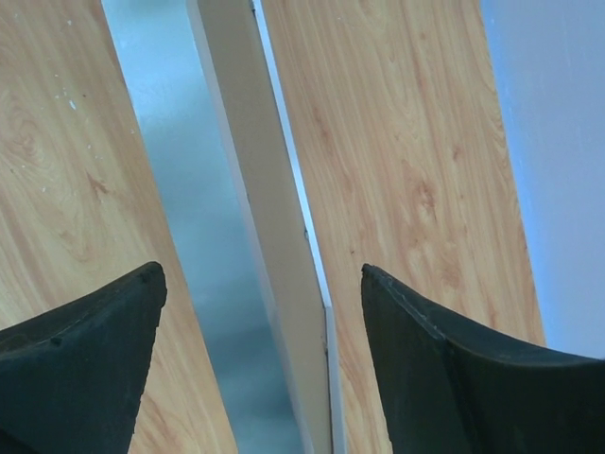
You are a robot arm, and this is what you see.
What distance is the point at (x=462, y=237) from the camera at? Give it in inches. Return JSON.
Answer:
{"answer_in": 21.7}
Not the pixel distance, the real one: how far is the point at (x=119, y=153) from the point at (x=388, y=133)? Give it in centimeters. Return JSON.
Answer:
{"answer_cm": 29.9}
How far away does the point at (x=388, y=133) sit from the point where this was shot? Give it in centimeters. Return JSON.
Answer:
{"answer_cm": 48.6}
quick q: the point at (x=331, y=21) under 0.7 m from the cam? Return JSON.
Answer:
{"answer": true}
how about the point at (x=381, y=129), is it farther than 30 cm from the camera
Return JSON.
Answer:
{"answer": true}
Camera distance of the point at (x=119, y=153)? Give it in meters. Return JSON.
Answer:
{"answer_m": 0.367}
